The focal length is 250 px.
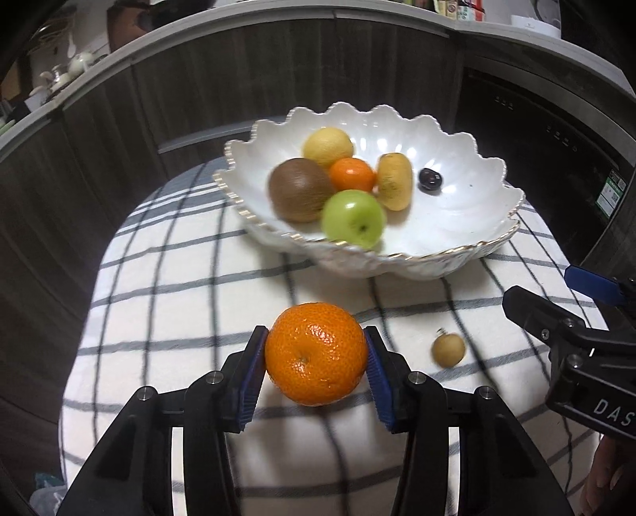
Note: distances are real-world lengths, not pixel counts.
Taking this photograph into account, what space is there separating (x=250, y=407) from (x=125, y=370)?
14.6cm

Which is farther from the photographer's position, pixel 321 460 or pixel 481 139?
pixel 481 139

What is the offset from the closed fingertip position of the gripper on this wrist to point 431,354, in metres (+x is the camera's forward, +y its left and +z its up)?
(0.015, -0.079, -0.023)

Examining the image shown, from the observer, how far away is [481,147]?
20.68 inches

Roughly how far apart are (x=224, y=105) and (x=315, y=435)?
769 millimetres

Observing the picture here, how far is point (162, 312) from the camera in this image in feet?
0.562

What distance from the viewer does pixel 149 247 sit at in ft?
0.724

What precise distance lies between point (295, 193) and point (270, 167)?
9.0 centimetres

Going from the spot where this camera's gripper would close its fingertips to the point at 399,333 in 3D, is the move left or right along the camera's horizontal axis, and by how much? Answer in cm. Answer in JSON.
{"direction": "right", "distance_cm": 5.8}

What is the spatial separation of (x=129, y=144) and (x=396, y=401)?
931mm

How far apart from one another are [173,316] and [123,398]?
0.272 ft

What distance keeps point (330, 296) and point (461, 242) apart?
12.4 cm

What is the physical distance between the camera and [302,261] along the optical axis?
20.1 centimetres

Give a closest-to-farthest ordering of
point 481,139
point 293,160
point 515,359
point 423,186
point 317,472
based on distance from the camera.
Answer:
1. point 317,472
2. point 515,359
3. point 293,160
4. point 423,186
5. point 481,139

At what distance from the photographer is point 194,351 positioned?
152 millimetres

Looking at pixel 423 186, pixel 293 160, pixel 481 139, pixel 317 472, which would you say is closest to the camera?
pixel 317 472

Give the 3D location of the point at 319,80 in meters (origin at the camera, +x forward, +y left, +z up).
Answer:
(0.536, -0.011, 0.536)

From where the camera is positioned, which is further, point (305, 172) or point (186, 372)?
point (305, 172)

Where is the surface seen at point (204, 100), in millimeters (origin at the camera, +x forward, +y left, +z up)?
(527, 322, 493)

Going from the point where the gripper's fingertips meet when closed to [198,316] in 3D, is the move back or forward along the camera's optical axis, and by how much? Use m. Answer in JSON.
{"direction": "forward", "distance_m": 0.040}

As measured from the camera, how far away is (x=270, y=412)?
128 mm

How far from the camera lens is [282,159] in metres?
0.262

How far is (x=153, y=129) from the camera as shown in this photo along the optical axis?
0.549 meters

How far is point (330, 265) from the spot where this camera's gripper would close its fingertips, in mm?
40

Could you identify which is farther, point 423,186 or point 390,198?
point 423,186

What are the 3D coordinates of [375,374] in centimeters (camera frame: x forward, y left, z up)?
(8.6, -2.3, -4.0)

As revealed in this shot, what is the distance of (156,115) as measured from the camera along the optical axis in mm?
516
